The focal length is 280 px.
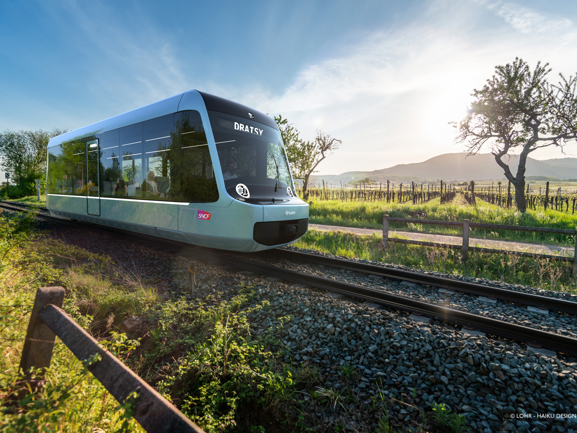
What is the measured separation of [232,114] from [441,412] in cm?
606

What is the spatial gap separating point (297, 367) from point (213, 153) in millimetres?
4226

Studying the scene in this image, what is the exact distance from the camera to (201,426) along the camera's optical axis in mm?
2494

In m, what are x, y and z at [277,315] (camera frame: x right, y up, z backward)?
(-0.16, -1.44, -4.06)

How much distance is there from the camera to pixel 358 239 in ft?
33.5

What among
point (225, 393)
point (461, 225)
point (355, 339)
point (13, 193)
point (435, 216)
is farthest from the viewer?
point (13, 193)

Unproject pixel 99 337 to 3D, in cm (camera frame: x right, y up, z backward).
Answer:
(-265, -168, -385)

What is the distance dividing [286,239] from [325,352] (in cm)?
315

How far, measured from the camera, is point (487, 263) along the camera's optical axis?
23.7ft

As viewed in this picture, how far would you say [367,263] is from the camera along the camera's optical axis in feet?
22.6

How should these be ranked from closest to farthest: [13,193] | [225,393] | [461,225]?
[225,393] < [461,225] < [13,193]

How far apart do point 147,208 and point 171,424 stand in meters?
6.47

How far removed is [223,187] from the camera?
550 cm

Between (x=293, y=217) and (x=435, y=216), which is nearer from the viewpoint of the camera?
(x=293, y=217)

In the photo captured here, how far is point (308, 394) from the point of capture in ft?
8.91

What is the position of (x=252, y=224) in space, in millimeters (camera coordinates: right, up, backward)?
(-700, -159, -5336)

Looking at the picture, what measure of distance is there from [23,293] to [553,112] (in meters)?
24.4

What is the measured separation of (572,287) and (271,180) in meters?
6.85

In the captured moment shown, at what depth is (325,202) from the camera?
21598mm

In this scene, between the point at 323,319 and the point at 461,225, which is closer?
the point at 323,319

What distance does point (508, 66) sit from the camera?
17.4 m

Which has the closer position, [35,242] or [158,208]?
[158,208]

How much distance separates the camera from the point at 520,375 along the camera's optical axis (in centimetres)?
274
